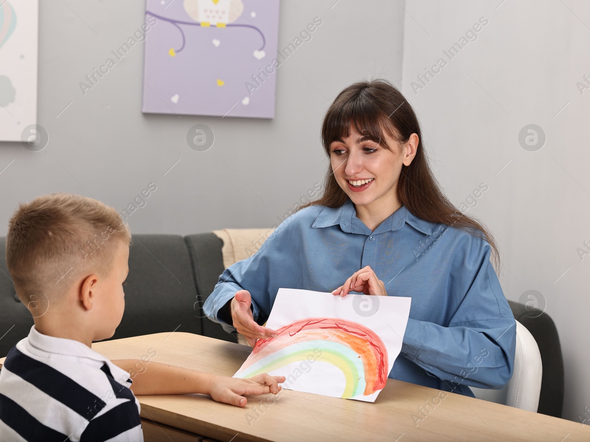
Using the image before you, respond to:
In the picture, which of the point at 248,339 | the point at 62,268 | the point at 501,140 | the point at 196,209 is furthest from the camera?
the point at 196,209

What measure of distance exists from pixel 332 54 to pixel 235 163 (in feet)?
2.70

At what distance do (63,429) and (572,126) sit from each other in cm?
181

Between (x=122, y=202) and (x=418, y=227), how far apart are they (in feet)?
5.78

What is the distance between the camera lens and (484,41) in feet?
8.32

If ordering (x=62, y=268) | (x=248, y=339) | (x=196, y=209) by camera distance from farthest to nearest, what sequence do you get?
1. (x=196, y=209)
2. (x=248, y=339)
3. (x=62, y=268)

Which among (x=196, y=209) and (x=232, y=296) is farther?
(x=196, y=209)

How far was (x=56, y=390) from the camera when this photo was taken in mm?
846

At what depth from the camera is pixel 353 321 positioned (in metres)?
1.24

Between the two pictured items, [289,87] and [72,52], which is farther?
[289,87]

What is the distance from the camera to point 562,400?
205 centimetres

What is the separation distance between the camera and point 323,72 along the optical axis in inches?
128

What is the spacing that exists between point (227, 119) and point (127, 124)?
0.50 meters

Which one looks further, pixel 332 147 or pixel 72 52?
pixel 72 52

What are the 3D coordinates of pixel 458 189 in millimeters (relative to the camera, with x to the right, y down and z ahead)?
(737, -140, 2710)

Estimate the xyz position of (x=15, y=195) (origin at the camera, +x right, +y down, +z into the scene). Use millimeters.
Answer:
(-1223, -112, 2598)

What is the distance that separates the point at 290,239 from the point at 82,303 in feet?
2.50

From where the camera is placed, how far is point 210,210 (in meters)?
3.05

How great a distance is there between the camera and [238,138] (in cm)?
307

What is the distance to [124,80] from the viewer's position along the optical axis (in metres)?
2.80

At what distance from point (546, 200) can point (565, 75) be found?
1.41ft

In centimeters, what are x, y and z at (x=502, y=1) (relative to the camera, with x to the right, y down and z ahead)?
(83, -88, 243)

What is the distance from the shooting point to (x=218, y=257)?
108 inches
